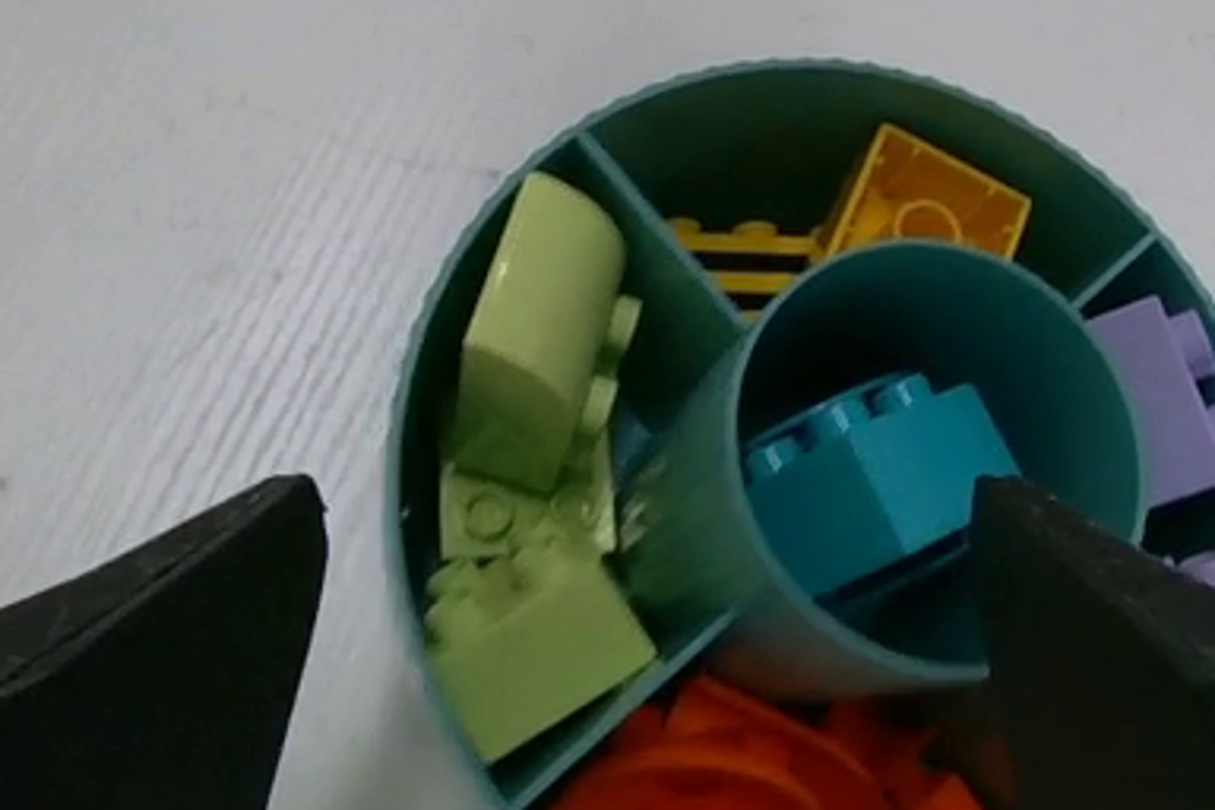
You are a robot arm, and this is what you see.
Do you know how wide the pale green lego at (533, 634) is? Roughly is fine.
about 0.03 metres
